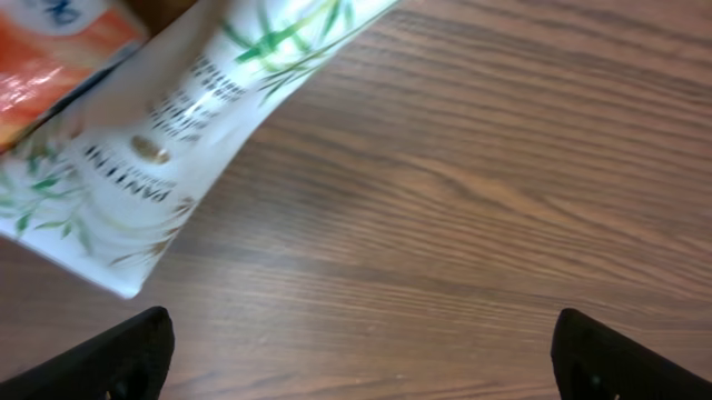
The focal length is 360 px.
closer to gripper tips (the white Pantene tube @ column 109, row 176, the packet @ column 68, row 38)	the white Pantene tube
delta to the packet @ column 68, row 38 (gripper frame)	left 9.0 cm, up 6.9 cm, forward 5.3 cm
